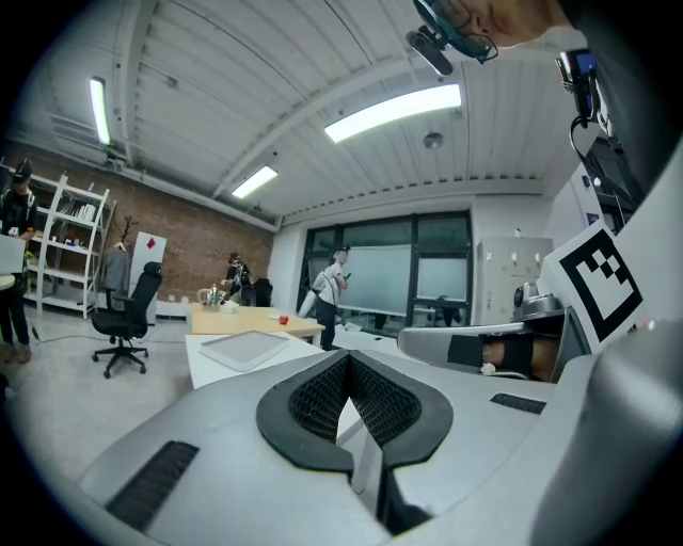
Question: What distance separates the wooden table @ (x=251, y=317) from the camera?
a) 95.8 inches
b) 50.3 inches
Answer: b

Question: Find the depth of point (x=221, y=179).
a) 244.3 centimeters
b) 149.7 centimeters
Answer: a

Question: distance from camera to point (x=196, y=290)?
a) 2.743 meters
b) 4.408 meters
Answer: a

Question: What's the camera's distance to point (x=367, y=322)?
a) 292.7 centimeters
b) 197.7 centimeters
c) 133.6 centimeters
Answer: a

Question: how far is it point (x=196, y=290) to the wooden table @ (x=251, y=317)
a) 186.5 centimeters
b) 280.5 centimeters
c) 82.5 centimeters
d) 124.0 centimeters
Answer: b

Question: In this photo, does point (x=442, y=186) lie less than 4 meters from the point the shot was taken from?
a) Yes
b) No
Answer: a

